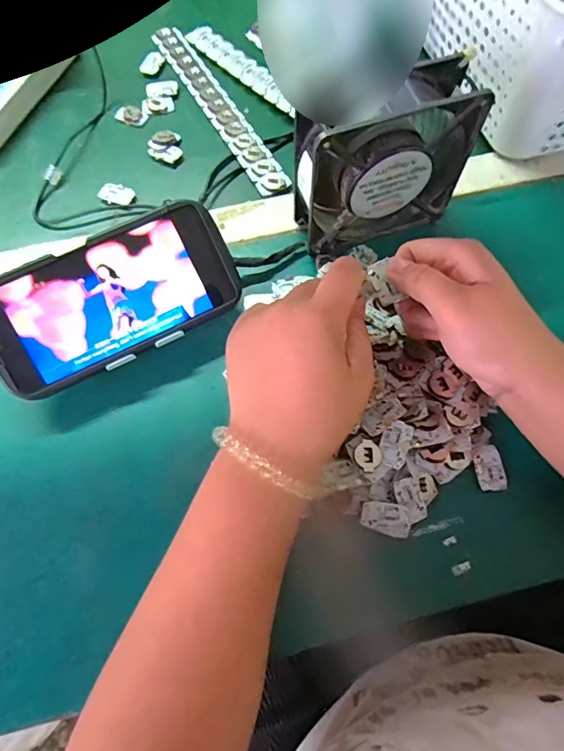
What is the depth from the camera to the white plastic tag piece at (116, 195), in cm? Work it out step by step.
Opposite edges: (97, 192), (136, 198)
Physical size parallel to the image plane: about 3.5 cm
Apparent size = sqrt((136 - 97)^2 + (198 - 192)^2) = 39 px
Focal length: about 470 px
Distance = focal length * physical size / apparent size = 470 * 3.5 / 39 = 42.2 cm
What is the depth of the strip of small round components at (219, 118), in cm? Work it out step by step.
Opposite edges: (163, 28), (279, 192)
Physical size parallel to the image plane: about 19.5 cm
Apparent size = sqrt((279 - 163)^2 + (192 - 28)^2) = 201 px
Distance = focal length * physical size / apparent size = 470 * 19.5 / 201 = 45.6 cm
